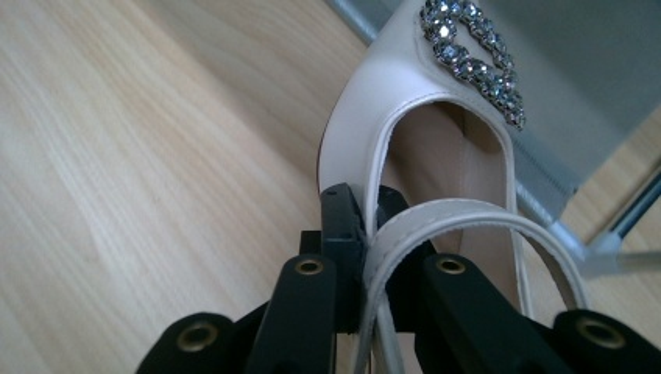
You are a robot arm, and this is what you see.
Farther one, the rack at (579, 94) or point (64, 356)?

rack at (579, 94)

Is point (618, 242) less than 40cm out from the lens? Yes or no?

Yes

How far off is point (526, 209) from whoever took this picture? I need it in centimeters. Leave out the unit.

18.5

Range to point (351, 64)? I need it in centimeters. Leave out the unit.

20.0

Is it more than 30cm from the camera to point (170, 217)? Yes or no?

No

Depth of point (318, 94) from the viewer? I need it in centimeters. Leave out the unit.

19.3

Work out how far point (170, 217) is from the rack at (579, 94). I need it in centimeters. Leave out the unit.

25.0

